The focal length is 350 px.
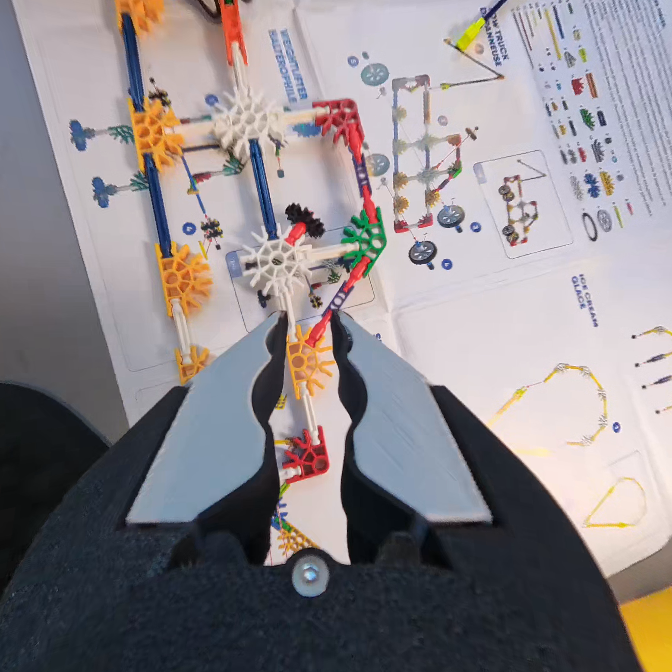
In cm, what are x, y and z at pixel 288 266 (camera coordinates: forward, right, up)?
(18.0, -2.6, 3.6)

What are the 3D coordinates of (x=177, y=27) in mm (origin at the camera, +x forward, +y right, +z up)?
(192, -87, 168)

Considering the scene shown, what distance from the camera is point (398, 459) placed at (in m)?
0.074

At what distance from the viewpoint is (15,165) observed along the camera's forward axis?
0.530 ft

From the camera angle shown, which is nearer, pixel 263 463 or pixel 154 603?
pixel 154 603

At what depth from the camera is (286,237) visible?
18.1 cm

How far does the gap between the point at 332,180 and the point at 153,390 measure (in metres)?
0.150

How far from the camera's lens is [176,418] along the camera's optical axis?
81 millimetres

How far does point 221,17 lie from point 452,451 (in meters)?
0.250

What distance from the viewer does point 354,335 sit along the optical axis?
0.119m

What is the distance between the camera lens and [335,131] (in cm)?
20.7

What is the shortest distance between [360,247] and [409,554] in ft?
0.509

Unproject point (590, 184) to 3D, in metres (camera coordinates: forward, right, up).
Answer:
(0.251, 0.170, 0.101)

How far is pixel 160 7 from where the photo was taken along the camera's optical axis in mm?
185

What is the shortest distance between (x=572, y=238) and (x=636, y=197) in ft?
0.212

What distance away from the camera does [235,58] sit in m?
0.188

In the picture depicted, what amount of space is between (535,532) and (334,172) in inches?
7.69

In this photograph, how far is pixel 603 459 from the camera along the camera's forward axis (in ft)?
0.735

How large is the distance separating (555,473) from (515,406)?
47 mm
